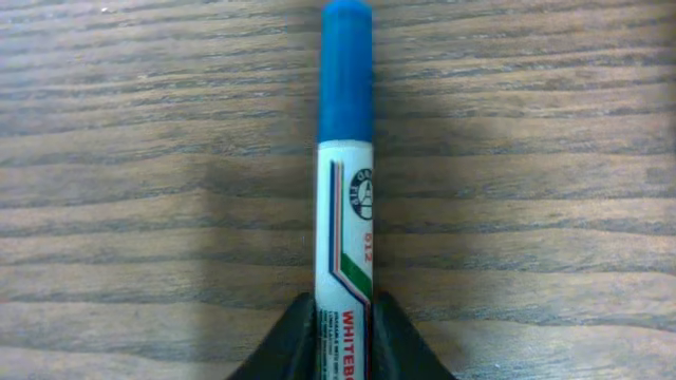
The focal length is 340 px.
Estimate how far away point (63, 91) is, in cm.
10.8
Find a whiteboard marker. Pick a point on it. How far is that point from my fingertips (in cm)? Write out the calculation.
Where the fingertips would meet: at (337, 311), depth ≈ 9.5 cm
Whiteboard marker: at (343, 244), depth ≈ 8.4 cm
Ahead = object depth - fingertip depth = 8.4 - 9.5 = -1.1 cm
Right of the fingertips ≈ 0.2 cm
Down from the fingertips ≈ -2.1 cm
Straight-line distance = √(ahead² + right² + down²) = √((-1.1)² + 0.2² + (-2.1)²) = 2.4 cm
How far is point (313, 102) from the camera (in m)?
0.104
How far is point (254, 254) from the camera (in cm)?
10.1
